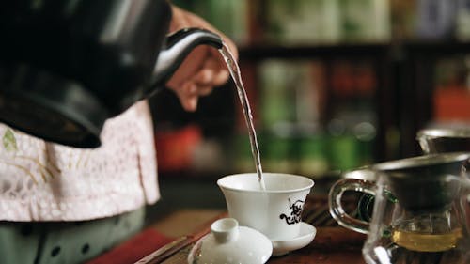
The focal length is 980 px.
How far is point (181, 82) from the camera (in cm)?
132.4
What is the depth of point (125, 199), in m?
1.269
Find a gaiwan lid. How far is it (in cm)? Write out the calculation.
Location: (231, 245)
Endpoints: (193, 246), (272, 243)
Size in the image = √((272 − 193)² + (246 − 243)²) = 79 px
Actual size ≈ 8.0 cm
Depth = focal length × actual size ÷ size in the image = 980 × 8.0 ÷ 79 = 99.2 cm
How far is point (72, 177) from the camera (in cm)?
119.1
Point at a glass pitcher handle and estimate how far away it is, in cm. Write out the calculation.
Location: (338, 206)
Endpoints: (349, 178), (349, 228)
Size in the image = 228 − 178 = 50 px
Actual size ≈ 5.3 cm
Depth = focal length × actual size ÷ size in the image = 980 × 5.3 ÷ 50 = 103.9 cm
